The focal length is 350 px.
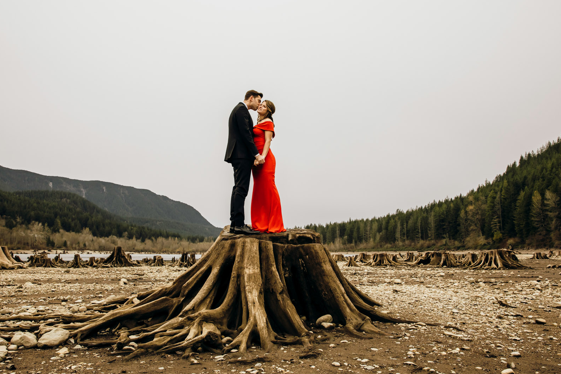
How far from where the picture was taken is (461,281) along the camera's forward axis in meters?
15.7

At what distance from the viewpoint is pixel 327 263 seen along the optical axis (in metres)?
6.87

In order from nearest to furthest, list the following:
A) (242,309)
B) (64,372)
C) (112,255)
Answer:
(64,372)
(242,309)
(112,255)

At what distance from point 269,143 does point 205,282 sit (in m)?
2.86

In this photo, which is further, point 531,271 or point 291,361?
point 531,271

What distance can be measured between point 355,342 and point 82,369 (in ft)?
12.1

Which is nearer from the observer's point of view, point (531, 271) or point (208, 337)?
point (208, 337)

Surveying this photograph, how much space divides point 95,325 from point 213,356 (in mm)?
2160

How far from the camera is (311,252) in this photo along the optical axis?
6793 millimetres

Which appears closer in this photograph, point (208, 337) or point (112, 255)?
point (208, 337)

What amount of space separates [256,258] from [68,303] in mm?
6592

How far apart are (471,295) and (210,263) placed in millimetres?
8504

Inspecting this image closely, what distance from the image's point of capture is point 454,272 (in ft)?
73.2

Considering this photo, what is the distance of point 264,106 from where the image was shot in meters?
7.09

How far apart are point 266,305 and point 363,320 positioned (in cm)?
172

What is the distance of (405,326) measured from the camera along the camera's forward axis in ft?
21.5

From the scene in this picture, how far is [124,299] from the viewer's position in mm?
7669

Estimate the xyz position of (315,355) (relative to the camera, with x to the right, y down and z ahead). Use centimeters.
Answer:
(44, 218, 475)

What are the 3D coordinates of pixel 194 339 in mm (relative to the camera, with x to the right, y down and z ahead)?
(-1159, 2021, 4772)

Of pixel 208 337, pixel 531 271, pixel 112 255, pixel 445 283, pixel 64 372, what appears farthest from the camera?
pixel 112 255

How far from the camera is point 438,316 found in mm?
7619

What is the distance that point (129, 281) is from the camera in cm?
1637

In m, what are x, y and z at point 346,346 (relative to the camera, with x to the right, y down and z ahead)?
(0.93, 2.27, 5.25)
